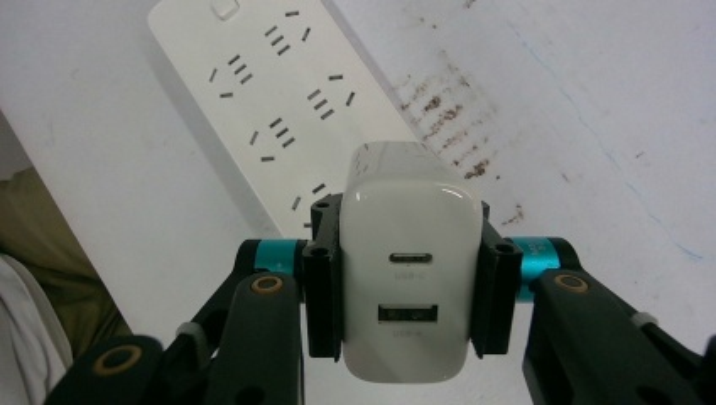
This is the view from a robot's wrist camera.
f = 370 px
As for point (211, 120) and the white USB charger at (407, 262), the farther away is point (211, 120).
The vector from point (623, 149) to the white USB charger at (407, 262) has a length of 17.9 cm.
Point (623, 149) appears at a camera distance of 19.6 cm.
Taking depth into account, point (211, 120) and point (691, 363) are 20.5 cm apart.
